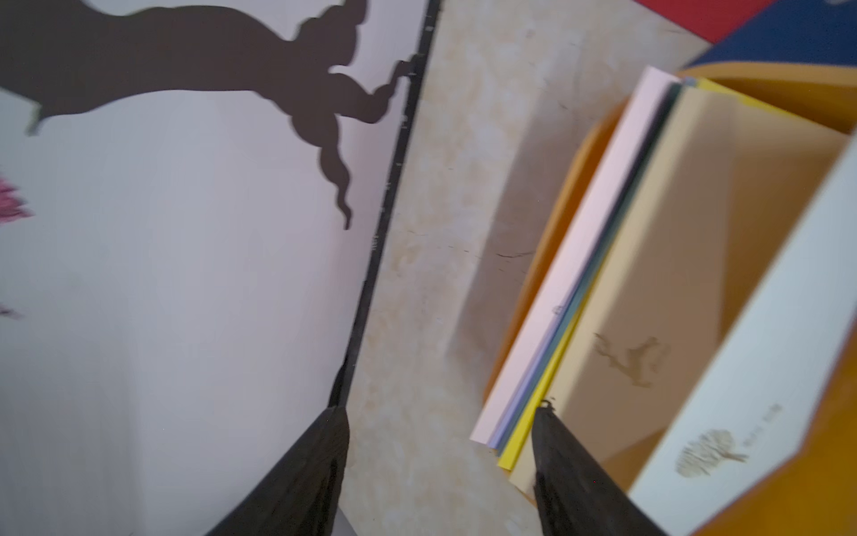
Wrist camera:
Q: If a function returns true when its first argument is farther from the camera, does `check(the cream envelope located at (686, 260), the yellow envelope located at (522, 432))` return true?
A: No.
Q: If the camera image were mistakenly flipped horizontally, would the yellow envelope located at (522, 432) appear to the left or right of the gripper?
A: Left.
Q: To close the sideways distance to the yellow envelope located at (522, 432), should the arm shift left or right as seen by the wrist camera?
A: Right.
Q: Turning the camera which way, left or right, would fail to move the white envelope located at (765, 352) toward the centre of the frame?
A: Left.
Q: If the yellow envelope located at (522, 432) and the white envelope located at (765, 352) swapped places, would the yellow envelope located at (522, 432) end up farther from the camera than it is now?
A: No.
Q: Which half of a non-mirrored copy of this photo contains the pink envelope located at (579, 260), right or left?
A: Right.
